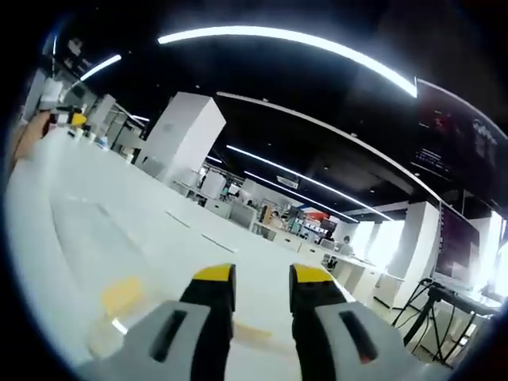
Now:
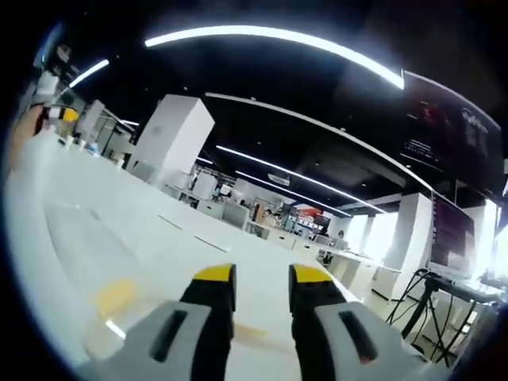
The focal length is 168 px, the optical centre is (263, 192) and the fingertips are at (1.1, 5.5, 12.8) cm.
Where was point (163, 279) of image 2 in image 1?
[170, 278]
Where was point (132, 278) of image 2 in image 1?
[139, 275]
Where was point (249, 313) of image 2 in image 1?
[251, 314]
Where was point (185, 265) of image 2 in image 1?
[192, 263]
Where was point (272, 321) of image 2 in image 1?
[274, 321]
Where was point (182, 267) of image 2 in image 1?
[189, 265]
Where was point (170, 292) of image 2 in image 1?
[176, 291]
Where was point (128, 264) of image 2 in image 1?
[134, 261]
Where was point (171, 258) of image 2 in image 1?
[178, 256]
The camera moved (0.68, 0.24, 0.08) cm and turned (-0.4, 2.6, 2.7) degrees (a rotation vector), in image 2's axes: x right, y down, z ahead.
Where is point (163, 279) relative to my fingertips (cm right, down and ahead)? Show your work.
In image 1: (170, 278)
Lens distortion: too large to triangulate
Estimated depth ≈ 19.5 cm
Right of the camera ≈ -15.1 cm
Down from the camera ≈ 13.1 cm
Offset = (right, down, depth) − fingertips = (-15.1, 13.1, 19.5) − (1.1, 5.5, 12.8) = (-16.2, 7.6, 6.7) cm
If I closed now, would that point be between the fingertips? no
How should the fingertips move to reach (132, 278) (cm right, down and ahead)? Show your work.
In image 1: (139, 275)
Lens distortion: too large to triangulate
Estimated depth ≈ 15.2 cm
Right of the camera ≈ -17.7 cm
Down from the camera ≈ 11.6 cm
Offset = (right, down, depth) − fingertips = (-17.7, 11.6, 15.2) − (1.1, 5.5, 12.8) = (-18.8, 6.1, 2.4) cm
If I closed now, would that point be between the fingertips? no
